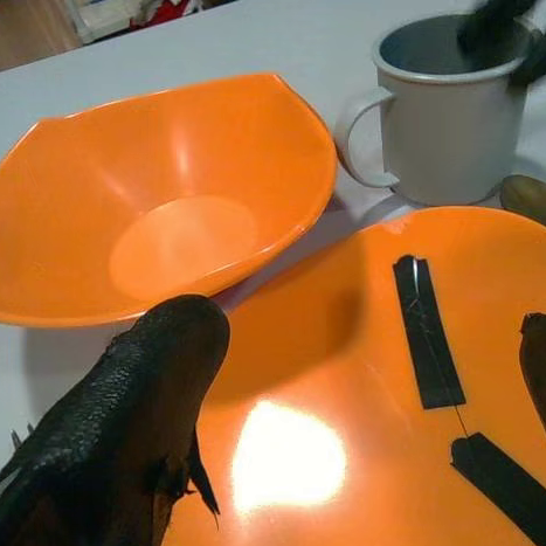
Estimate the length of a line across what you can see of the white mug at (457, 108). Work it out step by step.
True size ≈ 8.0 cm
Endpoints: (366, 92), (519, 120)
Size in the image = sqrt((519 - 366)^2 + (120 - 92)^2) = 156 px
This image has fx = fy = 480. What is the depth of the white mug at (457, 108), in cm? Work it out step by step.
Distance from the camera = focal length * true size / size in the image = 480 * 8.0 / 156 = 24.6 cm
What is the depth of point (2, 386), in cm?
23.2
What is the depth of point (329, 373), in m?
0.207
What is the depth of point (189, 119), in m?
0.303
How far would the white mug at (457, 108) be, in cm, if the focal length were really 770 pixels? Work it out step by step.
Distance from the camera = focal length * true size / size in the image = 770 * 8.0 / 156 = 39.5 cm
